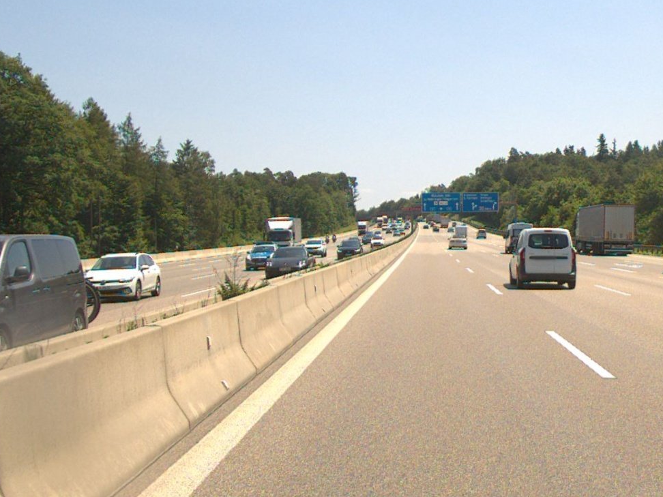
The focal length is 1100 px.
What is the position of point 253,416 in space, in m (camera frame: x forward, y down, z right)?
(9.58, 1.37, -0.66)

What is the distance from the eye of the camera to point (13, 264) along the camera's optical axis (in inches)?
740

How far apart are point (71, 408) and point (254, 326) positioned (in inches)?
266

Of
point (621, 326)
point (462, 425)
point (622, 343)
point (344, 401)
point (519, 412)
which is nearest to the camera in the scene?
point (462, 425)

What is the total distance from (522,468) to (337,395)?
366 cm

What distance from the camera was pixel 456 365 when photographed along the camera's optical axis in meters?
13.3

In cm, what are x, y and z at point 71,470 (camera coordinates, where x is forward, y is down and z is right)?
(623, 115, -141)

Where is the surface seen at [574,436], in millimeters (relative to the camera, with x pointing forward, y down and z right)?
(8457, 1403, 1890)

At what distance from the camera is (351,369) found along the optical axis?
42.4 ft

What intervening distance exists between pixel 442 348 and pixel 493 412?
5.52 meters

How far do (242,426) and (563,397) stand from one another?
334 cm

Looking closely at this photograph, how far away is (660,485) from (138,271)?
31345mm

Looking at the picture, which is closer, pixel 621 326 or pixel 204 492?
pixel 204 492

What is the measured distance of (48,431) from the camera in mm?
6149

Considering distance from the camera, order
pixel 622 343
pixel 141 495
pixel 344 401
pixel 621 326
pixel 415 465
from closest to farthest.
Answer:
pixel 141 495
pixel 415 465
pixel 344 401
pixel 622 343
pixel 621 326

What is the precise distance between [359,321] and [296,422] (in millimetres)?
10383

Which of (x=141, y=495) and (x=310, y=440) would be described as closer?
(x=141, y=495)

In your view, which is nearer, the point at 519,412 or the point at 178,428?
the point at 178,428

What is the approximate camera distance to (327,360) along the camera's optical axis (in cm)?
1378

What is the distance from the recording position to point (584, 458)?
7.55m

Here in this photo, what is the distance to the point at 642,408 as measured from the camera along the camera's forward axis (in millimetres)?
9853

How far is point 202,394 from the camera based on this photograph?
964 centimetres

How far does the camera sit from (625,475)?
23.2 ft
